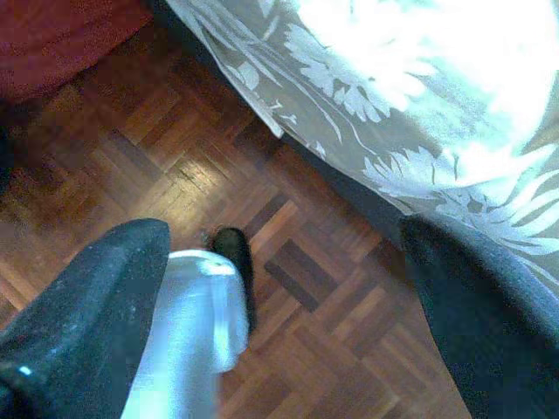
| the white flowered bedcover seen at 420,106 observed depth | 21.0 centimeters |
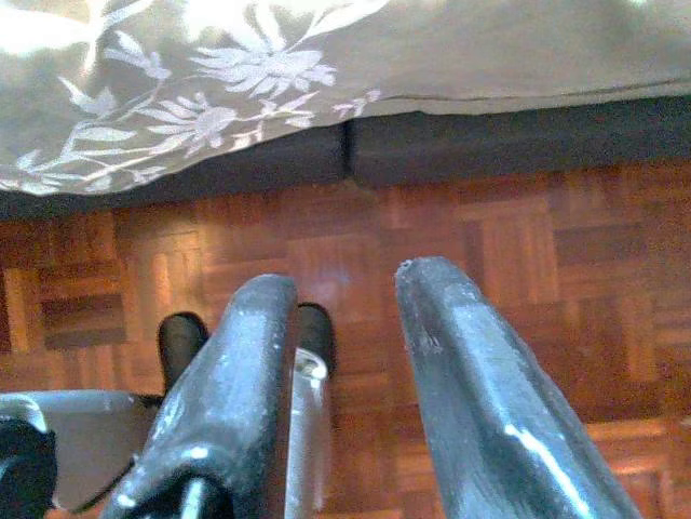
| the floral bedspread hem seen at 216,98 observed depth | 30.8 centimeters |
